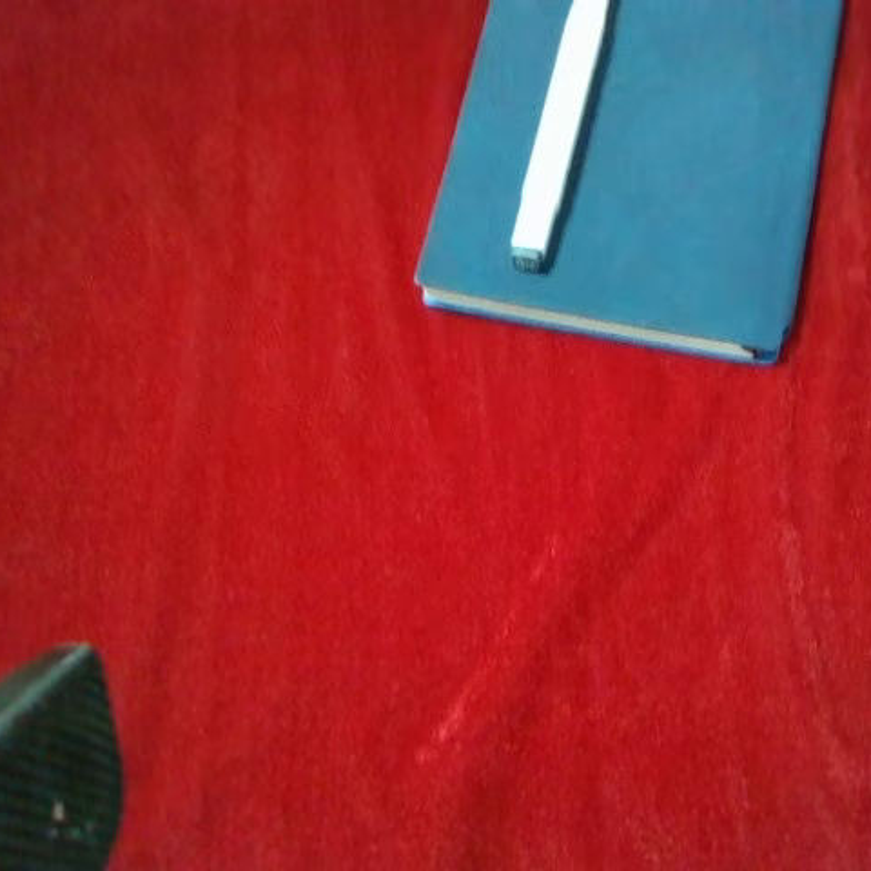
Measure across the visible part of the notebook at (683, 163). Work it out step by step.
Actual size ≈ 15.8 cm
Endpoints: (456, 127), (816, 185)
Apparent size = √((816 - 456)² + (185 - 127)²) = 365 px
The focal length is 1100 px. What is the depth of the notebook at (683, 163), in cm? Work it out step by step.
Depth = focal length · actual size / apparent size = 1100 · 15.8 / 365 = 47.6 cm
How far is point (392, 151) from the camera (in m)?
0.51
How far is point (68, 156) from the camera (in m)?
0.52
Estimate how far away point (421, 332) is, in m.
0.47
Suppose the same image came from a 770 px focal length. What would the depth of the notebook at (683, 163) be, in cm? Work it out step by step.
Depth = focal length · actual size / apparent size = 770 · 15.8 / 365 = 33.3 cm
